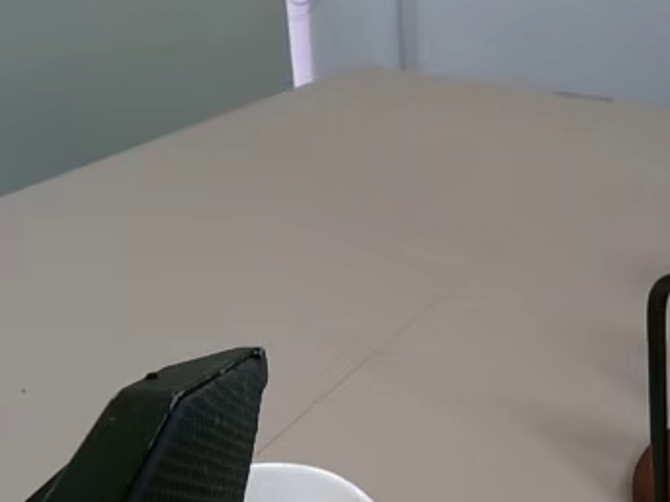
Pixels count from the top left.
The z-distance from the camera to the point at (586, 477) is 30 cm.
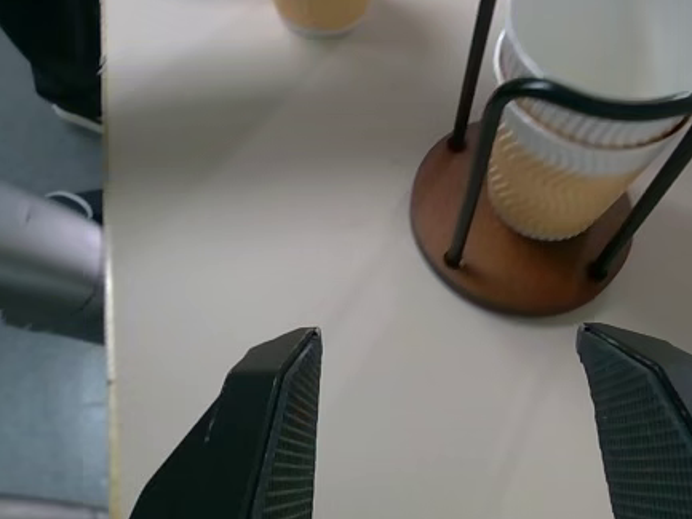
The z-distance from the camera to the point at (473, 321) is 28 cm.
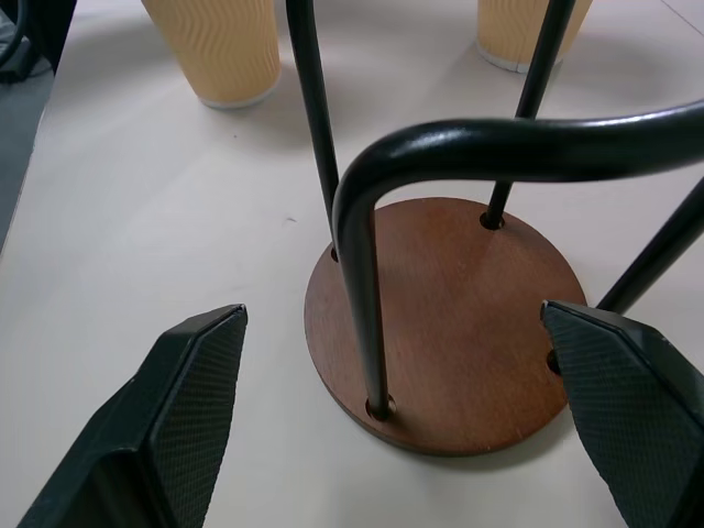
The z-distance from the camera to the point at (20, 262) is 19 cm.
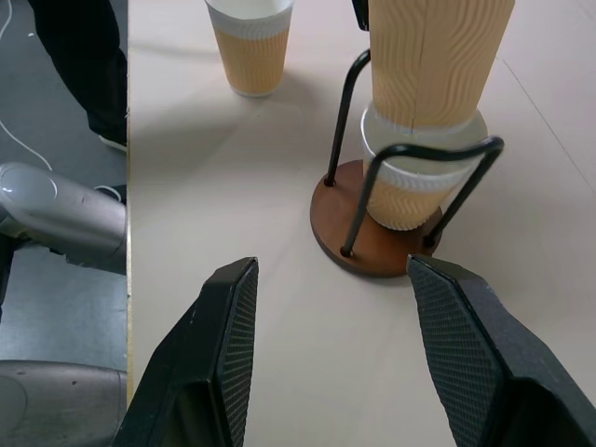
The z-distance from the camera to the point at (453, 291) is 8 cm.
